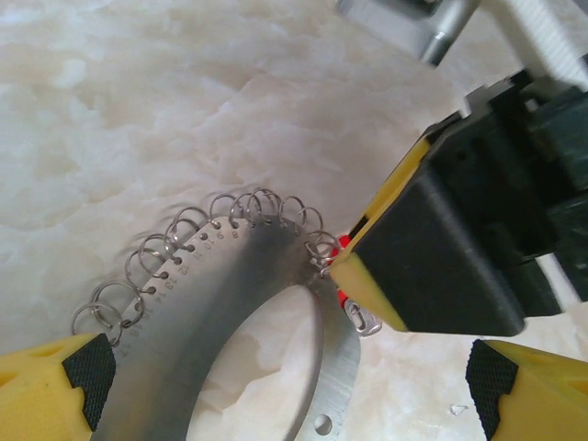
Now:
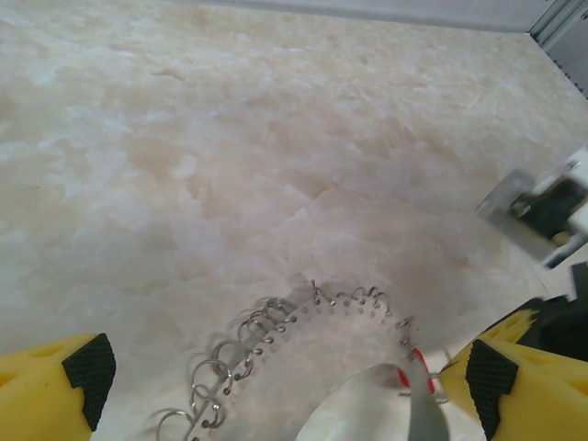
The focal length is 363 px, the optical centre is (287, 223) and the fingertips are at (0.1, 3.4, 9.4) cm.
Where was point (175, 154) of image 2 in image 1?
[54, 60]
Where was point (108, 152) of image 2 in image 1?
out of view
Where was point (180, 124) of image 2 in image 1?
[53, 23]
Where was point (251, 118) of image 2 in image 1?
[145, 7]
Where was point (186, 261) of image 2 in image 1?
[92, 181]
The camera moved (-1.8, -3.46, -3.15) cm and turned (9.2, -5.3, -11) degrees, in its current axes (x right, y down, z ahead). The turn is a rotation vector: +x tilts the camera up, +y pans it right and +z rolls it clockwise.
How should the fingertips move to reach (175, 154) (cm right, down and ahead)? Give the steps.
In image 1: (54, 60)
Lens distortion: small
With the camera's turn undone = (54, 60) rotated by (-9.2, 5.3, 11) degrees = (137, 98)
Shift in y = 98 - 154 = -56 px
Pixels from centre = 98 - 223 = -125 px
Depth = (focal length * move down - pixels from centre * move ahead) / shift = (363 * (-3.46) - (-125) * (-3.15)) / (-56) = (-1255.98 - 393.75) / (-56) = -1649.73 / (-56) = 29.5 cm
Right of the camera = (x - centre x) * depth / focal length = (175 - 287) * 29.5 / 363 = -9.1 cm
Down from the camera = (y - centre y) * depth / focal length = (154 - 223) * 29.5 / 363 = -5.6 cm
From the fingertips = (right, down, depth) - fingertips = (-9.1, -5.6, 29.5) - (0.1, 3.4, 9.4) = (-9.2, -9.0, 20.1) cm
Between the fingers? no
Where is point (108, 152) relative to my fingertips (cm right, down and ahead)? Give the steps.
In image 1: out of view, so can't triangulate
Depth by eye ≈ 27.1 cm
Right of the camera ≈ -13.5 cm
Down from the camera ≈ -5.4 cm
From the fingertips = (right, down, depth) - fingertips = (-13.5, -5.4, 27.1) - (0.1, 3.4, 9.4) = (-13.6, -8.8, 17.7) cm
Between the fingers? no
